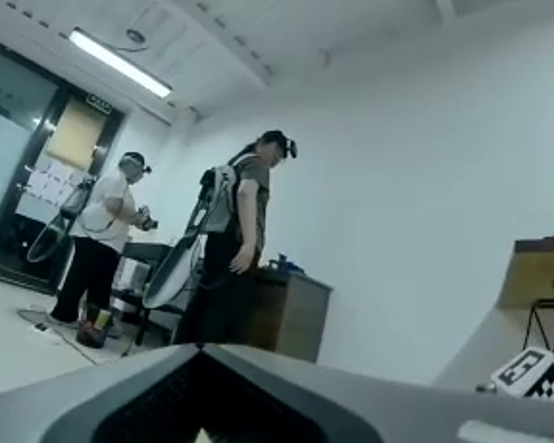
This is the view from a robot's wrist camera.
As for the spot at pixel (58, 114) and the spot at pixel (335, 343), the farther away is the spot at pixel (58, 114).
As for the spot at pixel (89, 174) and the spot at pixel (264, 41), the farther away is the spot at pixel (89, 174).
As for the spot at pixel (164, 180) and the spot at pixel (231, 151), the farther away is the spot at pixel (164, 180).
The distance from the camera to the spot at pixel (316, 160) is 2.28 m.
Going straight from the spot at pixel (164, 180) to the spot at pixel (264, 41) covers 2.09 m.
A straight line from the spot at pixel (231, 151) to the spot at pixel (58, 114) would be 2.27 m long.
